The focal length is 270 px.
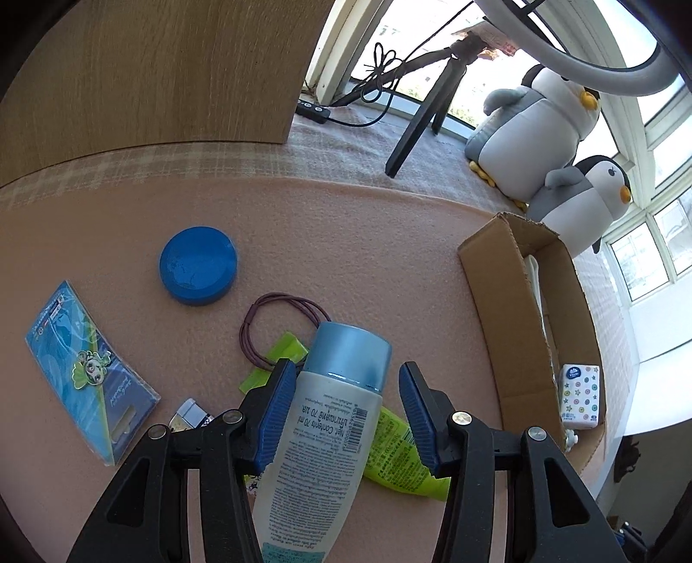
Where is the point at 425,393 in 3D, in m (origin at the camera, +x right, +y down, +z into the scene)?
(0.027, 0.035, 0.088)

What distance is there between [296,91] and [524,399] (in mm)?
317

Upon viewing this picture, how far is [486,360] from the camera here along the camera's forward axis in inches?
8.25

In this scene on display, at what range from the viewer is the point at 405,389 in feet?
0.32

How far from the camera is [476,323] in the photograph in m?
0.22

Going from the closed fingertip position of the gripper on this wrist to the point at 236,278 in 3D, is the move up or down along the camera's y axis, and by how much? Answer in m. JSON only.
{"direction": "up", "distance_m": 0.046}

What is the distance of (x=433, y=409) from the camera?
79mm

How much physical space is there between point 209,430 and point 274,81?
0.778ft

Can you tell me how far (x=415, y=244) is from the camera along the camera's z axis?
22.7cm

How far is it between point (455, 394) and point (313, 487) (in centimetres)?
13.2

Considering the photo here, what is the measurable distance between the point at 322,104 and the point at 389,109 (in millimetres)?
109

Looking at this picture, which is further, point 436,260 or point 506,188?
point 506,188

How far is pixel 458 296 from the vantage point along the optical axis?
0.22m

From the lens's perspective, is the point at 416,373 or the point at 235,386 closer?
the point at 416,373

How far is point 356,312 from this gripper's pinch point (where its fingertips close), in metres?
0.05

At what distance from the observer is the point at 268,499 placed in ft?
0.30

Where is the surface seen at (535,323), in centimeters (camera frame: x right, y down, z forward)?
(14.0, 2.1, 16.4)

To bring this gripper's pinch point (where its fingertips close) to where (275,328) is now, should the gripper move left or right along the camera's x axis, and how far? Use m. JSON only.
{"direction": "left", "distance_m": 0.043}

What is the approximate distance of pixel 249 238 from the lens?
0.17 m

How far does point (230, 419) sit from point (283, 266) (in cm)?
11.4

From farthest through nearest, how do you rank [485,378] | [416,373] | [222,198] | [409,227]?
1. [409,227]
2. [485,378]
3. [222,198]
4. [416,373]

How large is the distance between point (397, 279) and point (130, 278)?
0.19m

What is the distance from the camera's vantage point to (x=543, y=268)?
0.29m

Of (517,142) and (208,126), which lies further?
(517,142)

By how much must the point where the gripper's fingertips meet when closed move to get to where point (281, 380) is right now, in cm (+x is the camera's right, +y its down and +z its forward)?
(-2.6, -0.1, -3.0)

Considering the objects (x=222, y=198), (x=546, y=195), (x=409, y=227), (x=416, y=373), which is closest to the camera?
(x=416, y=373)

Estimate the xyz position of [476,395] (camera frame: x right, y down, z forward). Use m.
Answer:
(0.107, 0.082, 0.192)
